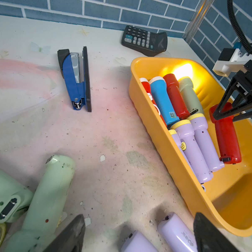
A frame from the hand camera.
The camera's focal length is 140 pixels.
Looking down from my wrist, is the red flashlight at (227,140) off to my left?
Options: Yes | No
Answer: No
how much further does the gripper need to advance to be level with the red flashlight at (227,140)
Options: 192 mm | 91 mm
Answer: 192 mm
